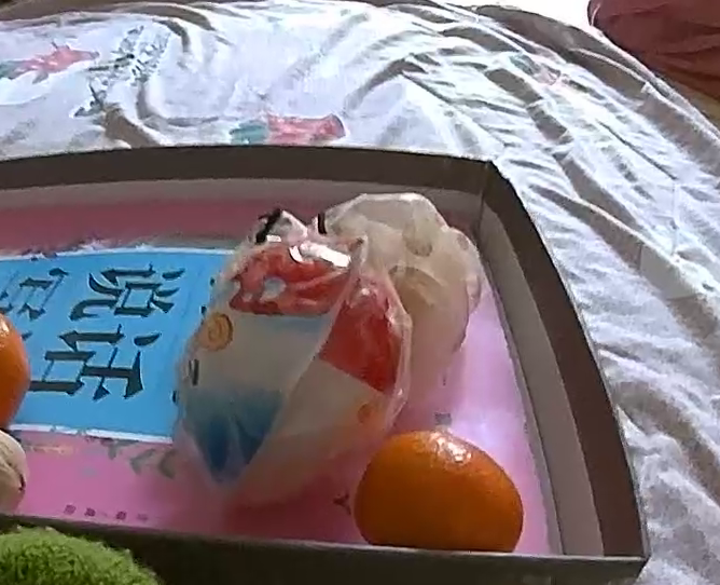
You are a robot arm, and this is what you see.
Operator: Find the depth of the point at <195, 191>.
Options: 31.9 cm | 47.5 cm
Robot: 31.9 cm
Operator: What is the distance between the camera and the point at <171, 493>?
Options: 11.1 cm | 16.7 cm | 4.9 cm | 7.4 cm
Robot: 16.7 cm
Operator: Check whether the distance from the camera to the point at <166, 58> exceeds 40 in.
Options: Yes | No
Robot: No
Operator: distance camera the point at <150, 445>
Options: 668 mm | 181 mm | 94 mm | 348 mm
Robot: 181 mm
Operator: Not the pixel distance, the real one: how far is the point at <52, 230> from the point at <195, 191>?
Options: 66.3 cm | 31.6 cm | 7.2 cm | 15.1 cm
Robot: 7.2 cm
